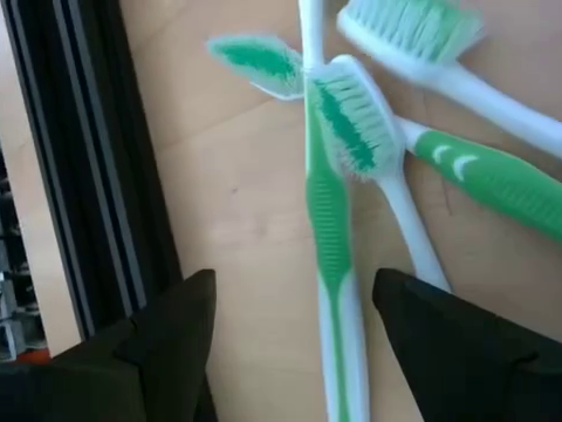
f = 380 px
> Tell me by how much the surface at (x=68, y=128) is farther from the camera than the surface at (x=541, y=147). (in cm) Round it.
8
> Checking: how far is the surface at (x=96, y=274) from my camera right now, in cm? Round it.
16
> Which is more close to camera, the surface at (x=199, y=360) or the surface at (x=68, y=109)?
surface at (x=199, y=360)
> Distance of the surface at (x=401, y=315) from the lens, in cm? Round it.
9
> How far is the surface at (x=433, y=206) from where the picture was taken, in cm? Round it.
9
